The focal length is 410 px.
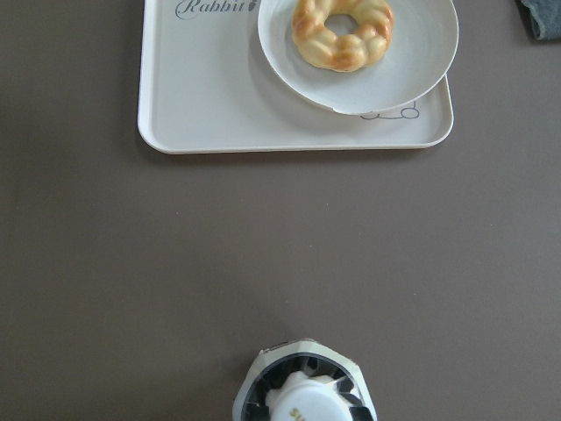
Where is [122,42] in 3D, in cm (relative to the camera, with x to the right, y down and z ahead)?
(-16.6, -17.8, 42.6)

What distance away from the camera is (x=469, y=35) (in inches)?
17.38

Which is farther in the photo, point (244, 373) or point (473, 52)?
point (473, 52)

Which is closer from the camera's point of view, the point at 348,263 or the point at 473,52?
the point at 348,263

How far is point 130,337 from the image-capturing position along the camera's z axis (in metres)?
0.350

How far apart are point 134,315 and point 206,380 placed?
8.4cm

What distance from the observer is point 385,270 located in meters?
0.372

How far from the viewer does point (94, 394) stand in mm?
338

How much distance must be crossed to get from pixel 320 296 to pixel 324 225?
2.55 inches

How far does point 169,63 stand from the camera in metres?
0.419

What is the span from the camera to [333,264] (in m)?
0.372

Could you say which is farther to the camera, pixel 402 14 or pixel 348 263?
pixel 402 14

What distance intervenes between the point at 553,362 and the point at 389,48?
335 mm

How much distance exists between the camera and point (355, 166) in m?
0.398

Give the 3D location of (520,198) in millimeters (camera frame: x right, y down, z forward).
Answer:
(232, -14, 394)

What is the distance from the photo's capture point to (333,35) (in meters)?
0.402

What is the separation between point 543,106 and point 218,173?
13.42 inches

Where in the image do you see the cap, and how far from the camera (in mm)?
(308, 404), 200 mm
